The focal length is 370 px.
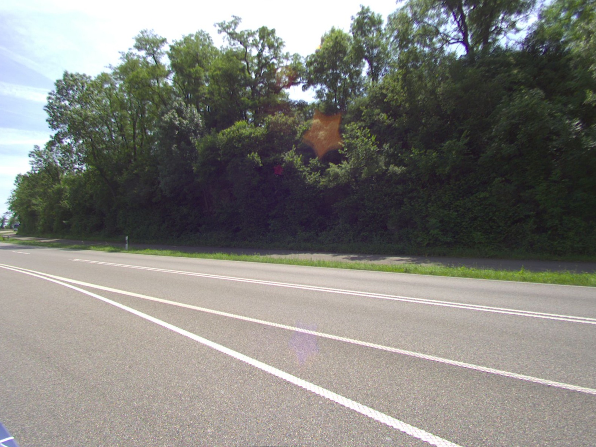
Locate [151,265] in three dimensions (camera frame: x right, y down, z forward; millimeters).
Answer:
(-6205, 1717, 15337)

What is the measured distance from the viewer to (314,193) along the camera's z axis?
2399 cm

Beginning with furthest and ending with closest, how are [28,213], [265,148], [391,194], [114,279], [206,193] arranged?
[28,213] > [206,193] > [265,148] > [391,194] > [114,279]

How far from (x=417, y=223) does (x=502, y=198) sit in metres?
4.18

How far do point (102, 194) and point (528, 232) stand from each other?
42822mm

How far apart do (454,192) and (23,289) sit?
1783 cm

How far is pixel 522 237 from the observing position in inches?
667

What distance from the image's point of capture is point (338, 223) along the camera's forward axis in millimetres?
23698

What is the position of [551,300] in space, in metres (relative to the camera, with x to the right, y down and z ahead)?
(4.66, 1.39, 7.25)

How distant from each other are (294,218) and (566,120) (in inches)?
583

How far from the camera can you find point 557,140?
1692cm

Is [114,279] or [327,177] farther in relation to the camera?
[327,177]

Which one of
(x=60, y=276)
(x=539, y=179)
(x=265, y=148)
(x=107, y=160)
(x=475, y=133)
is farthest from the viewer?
(x=107, y=160)

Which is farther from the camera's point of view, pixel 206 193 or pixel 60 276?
pixel 206 193

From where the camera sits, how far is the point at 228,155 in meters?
25.4

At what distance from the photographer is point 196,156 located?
98.1 ft

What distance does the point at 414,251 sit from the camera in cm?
1891

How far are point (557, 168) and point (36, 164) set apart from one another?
68162 millimetres

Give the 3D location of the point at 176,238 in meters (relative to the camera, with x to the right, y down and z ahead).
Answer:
(-11.12, 1.29, 33.17)

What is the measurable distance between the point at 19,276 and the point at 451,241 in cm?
1767

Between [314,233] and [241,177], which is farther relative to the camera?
[241,177]

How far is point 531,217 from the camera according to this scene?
16819 mm

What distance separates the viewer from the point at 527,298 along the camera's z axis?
759cm
